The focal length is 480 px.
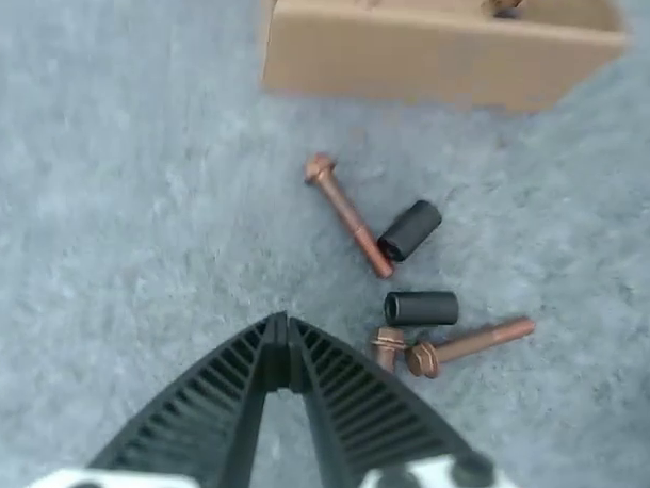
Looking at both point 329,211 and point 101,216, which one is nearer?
point 101,216

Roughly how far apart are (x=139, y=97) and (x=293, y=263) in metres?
0.124

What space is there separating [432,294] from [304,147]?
108 millimetres

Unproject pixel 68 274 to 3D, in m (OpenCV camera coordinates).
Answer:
(-0.122, 0.014, 0.228)

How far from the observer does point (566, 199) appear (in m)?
0.300

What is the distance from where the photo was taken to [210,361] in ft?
0.337

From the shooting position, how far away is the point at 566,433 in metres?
0.261

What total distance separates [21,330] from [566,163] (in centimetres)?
31.8

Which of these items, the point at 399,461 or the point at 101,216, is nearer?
the point at 399,461

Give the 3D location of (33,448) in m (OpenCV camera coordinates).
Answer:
(-0.127, 0.089, 0.206)

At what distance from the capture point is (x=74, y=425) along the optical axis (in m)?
0.212

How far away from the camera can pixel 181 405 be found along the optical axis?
0.087 metres

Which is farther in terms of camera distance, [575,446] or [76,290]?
[575,446]

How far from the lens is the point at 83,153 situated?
0.246 meters

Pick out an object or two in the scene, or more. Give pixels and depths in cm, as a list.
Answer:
- crossed bolt heads (421, 360): 23.7 cm

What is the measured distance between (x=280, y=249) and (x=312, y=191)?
0.128ft

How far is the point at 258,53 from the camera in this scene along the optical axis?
285mm

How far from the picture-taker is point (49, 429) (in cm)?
21.0
